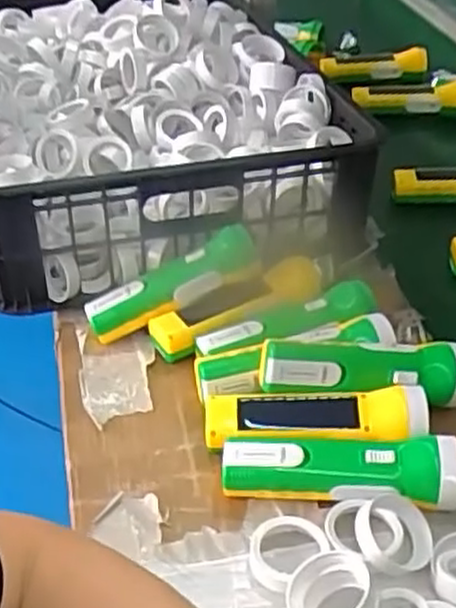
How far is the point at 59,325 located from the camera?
71.7 centimetres

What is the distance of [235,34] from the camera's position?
3.239 feet

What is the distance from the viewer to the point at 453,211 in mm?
910

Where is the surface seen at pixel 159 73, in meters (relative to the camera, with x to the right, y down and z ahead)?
(-0.081, -0.270, 0.917)

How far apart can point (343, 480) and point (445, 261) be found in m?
0.383

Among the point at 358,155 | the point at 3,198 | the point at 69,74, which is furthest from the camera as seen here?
the point at 69,74

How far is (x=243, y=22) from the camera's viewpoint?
1002mm

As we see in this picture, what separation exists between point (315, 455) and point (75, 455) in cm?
18.7

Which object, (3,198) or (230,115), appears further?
(230,115)

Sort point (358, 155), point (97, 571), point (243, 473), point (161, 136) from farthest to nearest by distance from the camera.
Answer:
point (161, 136) → point (358, 155) → point (243, 473) → point (97, 571)

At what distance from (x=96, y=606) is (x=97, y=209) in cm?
50.3

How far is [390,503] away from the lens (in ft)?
1.677

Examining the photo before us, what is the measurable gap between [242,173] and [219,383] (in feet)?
0.680

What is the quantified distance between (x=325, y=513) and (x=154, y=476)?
130mm

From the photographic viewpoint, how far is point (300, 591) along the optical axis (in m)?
0.461

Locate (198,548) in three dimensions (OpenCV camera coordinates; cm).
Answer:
(-2.0, 17.0, 50.9)

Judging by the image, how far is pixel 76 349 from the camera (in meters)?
0.688

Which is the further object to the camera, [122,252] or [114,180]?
[122,252]

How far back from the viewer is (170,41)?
3.075 feet

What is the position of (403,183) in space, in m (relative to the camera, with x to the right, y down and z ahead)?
(0.210, -0.142, 0.925)

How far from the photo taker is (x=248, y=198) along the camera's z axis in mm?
754

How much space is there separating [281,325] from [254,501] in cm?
17.5

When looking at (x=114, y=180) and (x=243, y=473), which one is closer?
(x=243, y=473)
